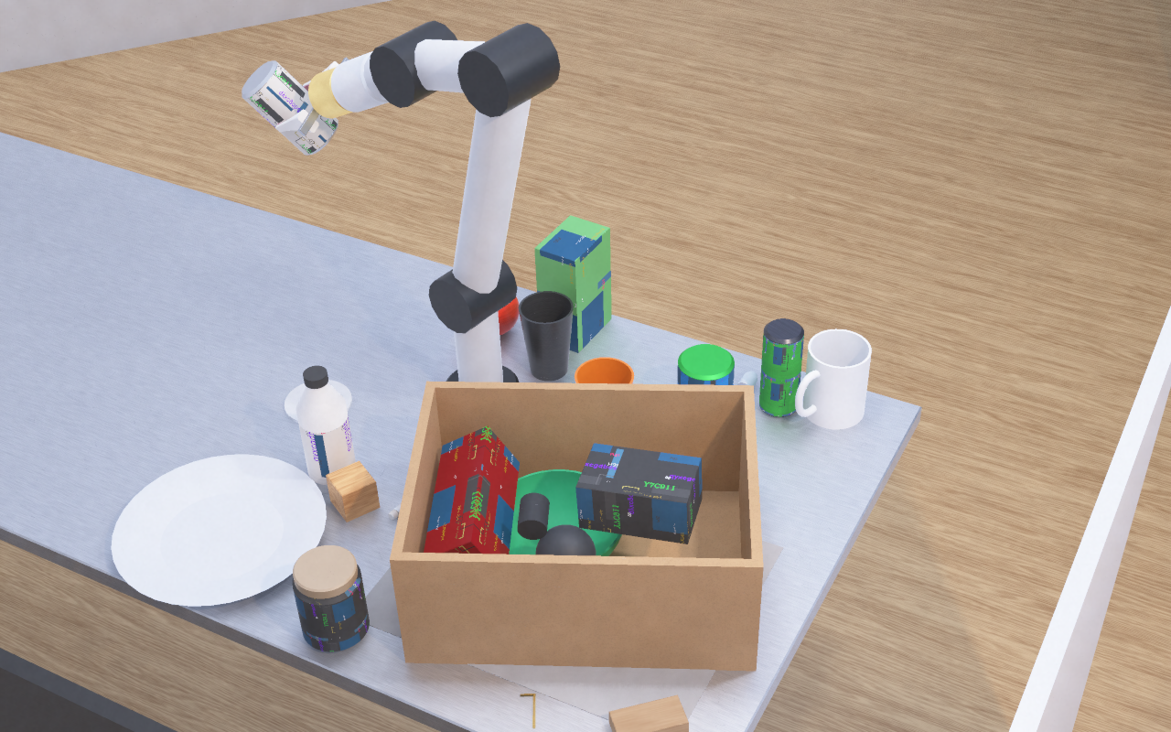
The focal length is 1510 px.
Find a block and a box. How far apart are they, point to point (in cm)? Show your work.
Block: pixel (353, 491), depth ≈ 188.6 cm
Box: pixel (639, 493), depth ≈ 168.4 cm
Gap across the image ≈ 35.1 cm
Depth gap = 188.6 - 168.4 = 20.2 cm
Straight-line distance = sqrt(gap across the image^2 + depth gap^2) = sqrt(35.1^2 + 20.2^2) = 40.5 cm
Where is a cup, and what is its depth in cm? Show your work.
Location: (547, 333)
Edge pixels: (524, 336), (570, 336)
Apparent size = 570 - 524 = 46 px
Real size ≈ 6.2 cm
Distance from the camera = focal length * real size / apparent size = 1510 * 6.2 / 46 = 203.5 cm
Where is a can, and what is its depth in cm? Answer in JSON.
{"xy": [284, 104], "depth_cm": 199.6}
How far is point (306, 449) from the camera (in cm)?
191.5
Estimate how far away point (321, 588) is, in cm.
168.0
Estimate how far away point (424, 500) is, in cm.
177.4
